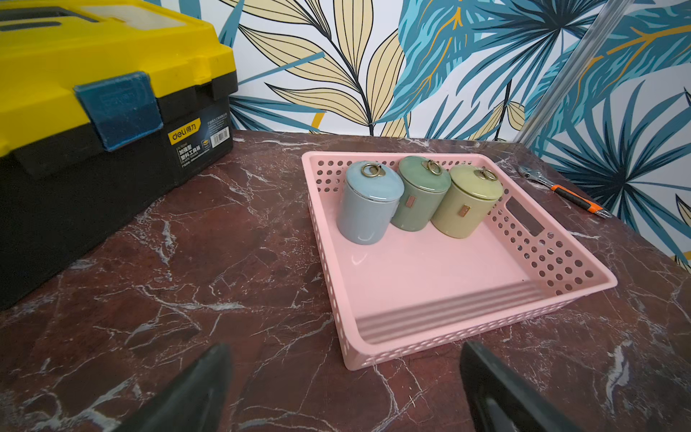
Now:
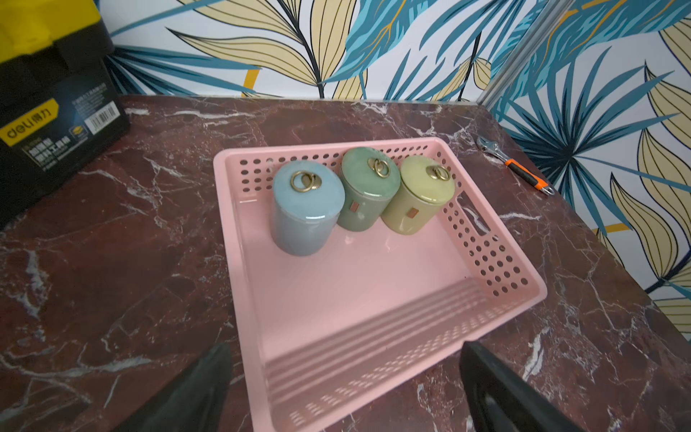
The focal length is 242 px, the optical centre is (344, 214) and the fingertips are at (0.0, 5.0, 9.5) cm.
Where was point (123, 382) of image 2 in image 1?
[223, 319]
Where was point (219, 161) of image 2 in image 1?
[305, 157]
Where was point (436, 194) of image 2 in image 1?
[486, 191]
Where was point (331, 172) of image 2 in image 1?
[391, 169]
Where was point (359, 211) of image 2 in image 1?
[414, 207]
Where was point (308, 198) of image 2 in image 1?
[375, 182]
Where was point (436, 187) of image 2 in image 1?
[486, 186]
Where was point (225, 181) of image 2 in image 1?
[311, 171]
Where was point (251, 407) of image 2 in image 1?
[345, 332]
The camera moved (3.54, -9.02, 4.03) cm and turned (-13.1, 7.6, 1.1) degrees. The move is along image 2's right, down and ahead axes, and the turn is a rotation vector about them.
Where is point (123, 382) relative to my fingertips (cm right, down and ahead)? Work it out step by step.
In image 1: (223, 319)
Lens distortion: small
Corrected for the turn = (223, 319) rotated by (13.1, -7.6, -1.1) degrees = (192, 266)
Parallax in y = 266 − 382 = -116 px
Pixels from centre = 266 − 214 = 52 px
Depth = (focal length × move down − pixels from centre × move ahead) / parallax = (242 × (-9.02) − 52 × 4.03) / (-116) = (-2182.84 − 209.56) / (-116) = -2392.4 / (-116) = 20.6 cm
Right of the camera ≈ -18.9 cm
Down from the camera ≈ 13.4 cm
Offset = (right, down, depth) − fingertips = (-18.9, 13.4, 20.6) − (0.0, 5.0, 9.5) = (-18.9, 8.4, 11.1) cm
Is that point where the fingertips would close? no
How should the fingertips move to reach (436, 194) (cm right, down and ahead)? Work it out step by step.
In image 1: (486, 191)
Lens distortion: small
Corrected for the turn = (486, 191) rotated by (13.1, -7.6, -1.1) degrees = (450, 134)
Parallax in y = 134 − 194 = -60 px
Pixels from centre = 134 − 214 = -80 px
Depth = (focal length × move down − pixels from centre × move ahead) / parallax = (242 × (-9.02) − (-80) × 4.03) / (-60) = (-2182.84 − (-322.4)) / (-60) = -1860.44 / (-60) = 31.0 cm
Right of the camera = (x − centre x) × depth / focal length = (436 − 344) × 31.0 / 242 = 11.8 cm
Down from the camera = (y − centre y) × depth / focal length = (194 − 214) × 31.0 / 242 = -2.6 cm
Offset = (right, down, depth) − fingertips = (11.8, -2.6, 31.0) − (0.0, 5.0, 9.5) = (11.8, -7.6, 21.5) cm
Is that point where the fingertips would close? no
